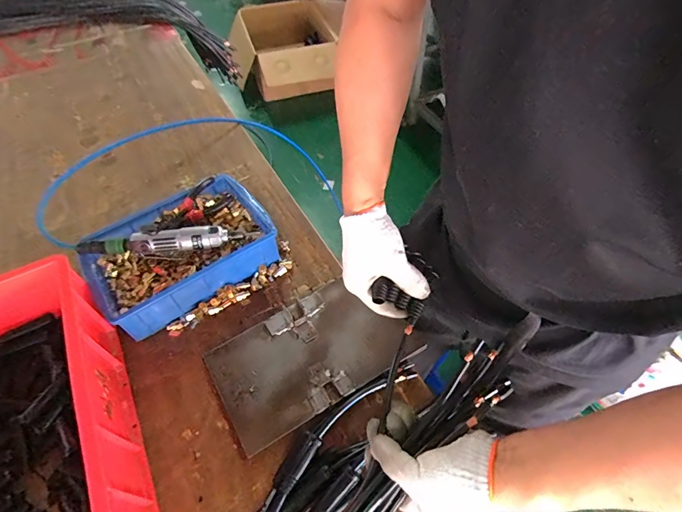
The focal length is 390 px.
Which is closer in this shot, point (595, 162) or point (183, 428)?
point (595, 162)

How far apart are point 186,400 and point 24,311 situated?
277 mm

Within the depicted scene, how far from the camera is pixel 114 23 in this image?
4.540ft

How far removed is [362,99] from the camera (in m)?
0.44

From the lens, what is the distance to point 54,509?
477mm

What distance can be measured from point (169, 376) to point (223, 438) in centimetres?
13.2

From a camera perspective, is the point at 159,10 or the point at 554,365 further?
the point at 159,10

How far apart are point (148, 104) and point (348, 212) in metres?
0.90

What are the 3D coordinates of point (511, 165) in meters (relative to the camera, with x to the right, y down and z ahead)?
(0.124, -0.066, 0.282)

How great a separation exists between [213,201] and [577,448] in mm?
653

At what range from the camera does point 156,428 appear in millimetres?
547

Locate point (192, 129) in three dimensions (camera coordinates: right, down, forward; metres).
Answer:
(-0.364, -0.308, 0.950)

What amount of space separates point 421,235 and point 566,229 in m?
0.30

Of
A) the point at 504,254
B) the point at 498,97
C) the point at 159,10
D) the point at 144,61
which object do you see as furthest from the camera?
the point at 159,10

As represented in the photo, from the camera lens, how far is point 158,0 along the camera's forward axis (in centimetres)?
153.0

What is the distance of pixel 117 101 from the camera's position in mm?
1074

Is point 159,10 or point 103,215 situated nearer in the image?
point 103,215

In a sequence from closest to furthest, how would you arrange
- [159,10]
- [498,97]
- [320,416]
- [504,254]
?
[498,97] < [504,254] < [320,416] < [159,10]

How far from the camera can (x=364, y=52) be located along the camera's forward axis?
0.42 meters

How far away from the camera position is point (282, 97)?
224.0cm

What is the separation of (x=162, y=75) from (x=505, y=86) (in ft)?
3.95

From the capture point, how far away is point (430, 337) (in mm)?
664

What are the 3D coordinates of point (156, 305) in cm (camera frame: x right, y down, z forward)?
(-28.1, 7.5, 59.1)
